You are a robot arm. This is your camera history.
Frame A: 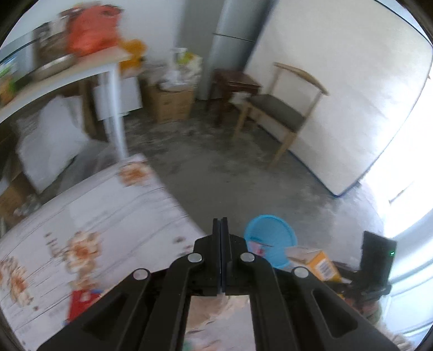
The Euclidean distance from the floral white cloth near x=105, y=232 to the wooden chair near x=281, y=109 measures 119.6 cm.
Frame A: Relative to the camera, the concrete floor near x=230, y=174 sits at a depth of 115.7 cm.
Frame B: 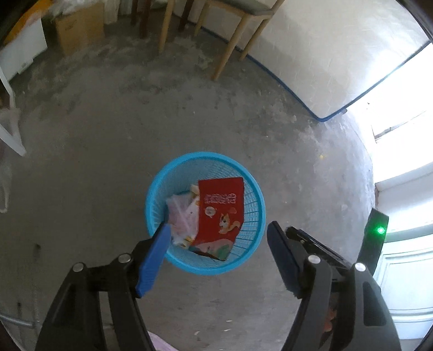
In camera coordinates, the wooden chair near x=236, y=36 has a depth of 49.2 cm.
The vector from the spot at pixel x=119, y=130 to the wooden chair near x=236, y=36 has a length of 56.4 cm.
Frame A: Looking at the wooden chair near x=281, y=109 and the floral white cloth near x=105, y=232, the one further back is the wooden chair.
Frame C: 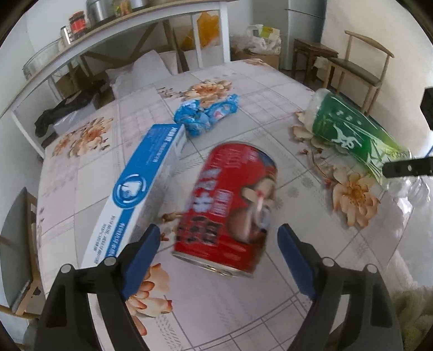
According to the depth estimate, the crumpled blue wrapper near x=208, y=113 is 23.0 cm from the camera.
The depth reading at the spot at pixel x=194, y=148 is 22.4 cm.
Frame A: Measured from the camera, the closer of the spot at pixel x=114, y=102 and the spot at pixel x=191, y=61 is the spot at pixel x=114, y=102.
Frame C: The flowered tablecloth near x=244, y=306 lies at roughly 11.0 cm from the camera.
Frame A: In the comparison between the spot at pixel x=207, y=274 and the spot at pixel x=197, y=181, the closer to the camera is the spot at pixel x=207, y=274.
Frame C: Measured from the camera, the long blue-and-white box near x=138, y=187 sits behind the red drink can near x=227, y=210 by 4.7 cm.
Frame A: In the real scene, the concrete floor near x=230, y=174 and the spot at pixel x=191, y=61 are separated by 109.6 cm, point to point.
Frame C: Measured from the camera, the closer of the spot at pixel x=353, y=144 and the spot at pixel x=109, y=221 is the spot at pixel x=109, y=221.
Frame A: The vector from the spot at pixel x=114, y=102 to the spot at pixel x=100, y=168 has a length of 52.4 cm.
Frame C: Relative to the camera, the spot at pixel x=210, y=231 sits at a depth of 9.9 cm.
